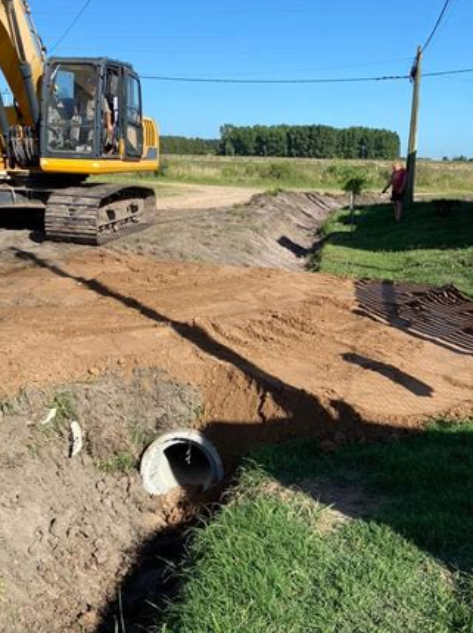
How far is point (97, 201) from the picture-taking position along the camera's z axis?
1260 cm

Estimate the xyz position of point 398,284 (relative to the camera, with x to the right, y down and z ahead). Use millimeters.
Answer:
(2392, -485, 10796)

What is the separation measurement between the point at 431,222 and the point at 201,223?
6616 mm

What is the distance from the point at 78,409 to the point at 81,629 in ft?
6.33

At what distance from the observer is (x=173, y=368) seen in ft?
22.4

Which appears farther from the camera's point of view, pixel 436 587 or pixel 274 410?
pixel 274 410

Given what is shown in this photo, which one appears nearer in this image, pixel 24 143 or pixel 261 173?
pixel 24 143

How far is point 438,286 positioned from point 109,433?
6060mm

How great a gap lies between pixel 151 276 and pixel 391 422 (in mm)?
5568

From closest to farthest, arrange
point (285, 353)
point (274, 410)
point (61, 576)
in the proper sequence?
point (61, 576), point (274, 410), point (285, 353)

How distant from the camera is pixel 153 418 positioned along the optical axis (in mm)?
6373

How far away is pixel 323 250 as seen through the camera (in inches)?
637

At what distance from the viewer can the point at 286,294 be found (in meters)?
9.70

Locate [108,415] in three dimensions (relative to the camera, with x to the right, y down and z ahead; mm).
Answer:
(-1092, 835, 6241)

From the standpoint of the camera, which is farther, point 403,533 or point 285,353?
point 285,353

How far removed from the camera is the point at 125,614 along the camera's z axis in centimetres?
482

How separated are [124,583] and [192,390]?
6.36 feet

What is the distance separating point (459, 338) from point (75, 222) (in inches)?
282

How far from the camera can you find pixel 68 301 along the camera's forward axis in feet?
29.3

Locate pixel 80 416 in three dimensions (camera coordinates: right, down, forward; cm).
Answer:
(-131, 84, 614)

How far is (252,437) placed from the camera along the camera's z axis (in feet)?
20.0

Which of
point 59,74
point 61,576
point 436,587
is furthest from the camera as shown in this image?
point 59,74

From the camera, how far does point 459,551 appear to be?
3810mm
